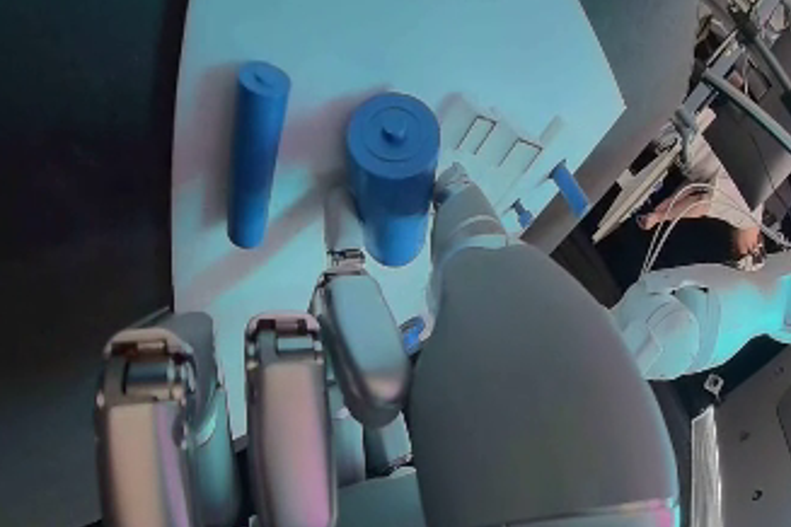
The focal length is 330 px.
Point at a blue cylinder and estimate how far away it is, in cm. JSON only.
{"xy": [257, 151], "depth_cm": 8.4}
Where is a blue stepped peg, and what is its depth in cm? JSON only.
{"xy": [393, 168], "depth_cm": 10.5}
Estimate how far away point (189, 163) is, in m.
0.085
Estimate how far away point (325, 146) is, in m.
0.117
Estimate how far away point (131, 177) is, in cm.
7.5
